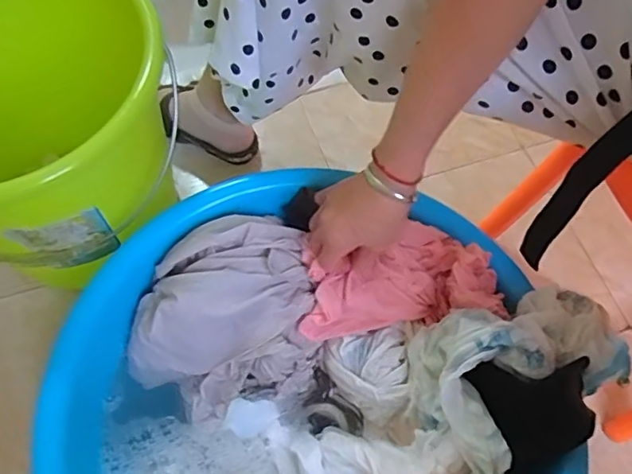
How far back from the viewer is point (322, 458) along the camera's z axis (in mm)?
548

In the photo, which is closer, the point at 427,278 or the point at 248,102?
the point at 427,278

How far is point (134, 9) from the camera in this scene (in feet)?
1.947

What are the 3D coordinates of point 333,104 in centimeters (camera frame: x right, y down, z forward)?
(2.9, -21.7, 89.5)

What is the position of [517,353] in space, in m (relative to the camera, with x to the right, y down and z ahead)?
(0.175, 0.101, 0.474)

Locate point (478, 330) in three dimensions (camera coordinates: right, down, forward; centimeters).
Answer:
(14.3, 8.2, 48.2)

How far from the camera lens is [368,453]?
51.9 cm

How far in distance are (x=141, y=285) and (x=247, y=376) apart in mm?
150

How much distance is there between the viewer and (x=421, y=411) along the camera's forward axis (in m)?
0.531

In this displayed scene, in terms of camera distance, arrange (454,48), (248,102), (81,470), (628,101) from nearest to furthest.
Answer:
(454,48) → (628,101) → (81,470) → (248,102)

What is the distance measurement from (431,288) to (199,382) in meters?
0.264

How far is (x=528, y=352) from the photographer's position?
476 millimetres

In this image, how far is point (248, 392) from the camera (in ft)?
1.909

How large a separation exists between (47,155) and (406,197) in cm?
45.9

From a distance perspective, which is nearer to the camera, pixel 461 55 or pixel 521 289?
pixel 461 55

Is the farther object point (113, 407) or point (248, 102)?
point (248, 102)

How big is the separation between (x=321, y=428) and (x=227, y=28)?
41.6 centimetres

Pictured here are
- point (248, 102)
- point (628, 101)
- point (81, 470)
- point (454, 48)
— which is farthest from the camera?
point (248, 102)

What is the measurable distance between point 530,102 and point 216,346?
386mm

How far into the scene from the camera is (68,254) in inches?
23.31

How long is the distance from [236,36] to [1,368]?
499mm

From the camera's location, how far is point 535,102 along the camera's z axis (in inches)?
19.93

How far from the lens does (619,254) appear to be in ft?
2.513
